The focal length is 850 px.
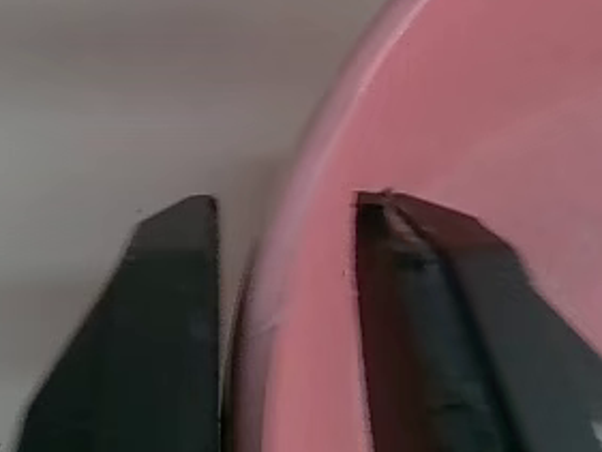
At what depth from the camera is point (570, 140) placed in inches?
5.26

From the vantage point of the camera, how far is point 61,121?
136mm

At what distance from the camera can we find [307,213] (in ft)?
0.282

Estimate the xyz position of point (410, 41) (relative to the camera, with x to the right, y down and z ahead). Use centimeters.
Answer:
(1.1, -1.9, 8.8)

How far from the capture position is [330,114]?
0.284 feet

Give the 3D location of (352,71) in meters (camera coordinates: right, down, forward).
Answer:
(0.005, -0.016, 0.086)

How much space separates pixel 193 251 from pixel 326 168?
0.019m

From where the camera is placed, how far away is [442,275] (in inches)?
3.00

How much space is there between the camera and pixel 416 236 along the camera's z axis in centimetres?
8.1

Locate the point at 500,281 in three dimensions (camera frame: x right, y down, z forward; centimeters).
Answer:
(1.7, 0.5, 7.5)

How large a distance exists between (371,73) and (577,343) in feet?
0.106

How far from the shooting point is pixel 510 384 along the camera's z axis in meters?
0.066

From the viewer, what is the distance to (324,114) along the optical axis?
0.088 meters

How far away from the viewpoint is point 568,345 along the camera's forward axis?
0.229 feet
